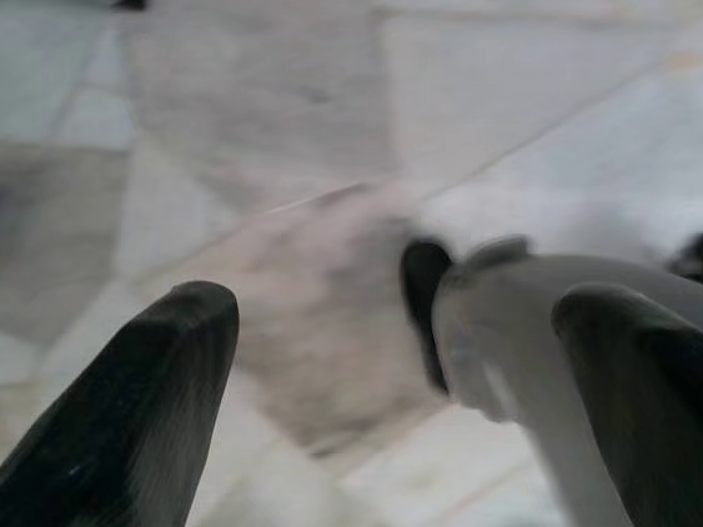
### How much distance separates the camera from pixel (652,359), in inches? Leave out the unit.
2.8

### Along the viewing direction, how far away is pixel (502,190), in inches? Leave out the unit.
23.5

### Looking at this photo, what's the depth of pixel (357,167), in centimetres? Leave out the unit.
61.4

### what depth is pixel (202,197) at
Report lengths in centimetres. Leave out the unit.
64.4

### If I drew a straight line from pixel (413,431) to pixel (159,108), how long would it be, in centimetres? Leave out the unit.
52.1

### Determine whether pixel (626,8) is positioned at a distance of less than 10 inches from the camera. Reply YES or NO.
NO

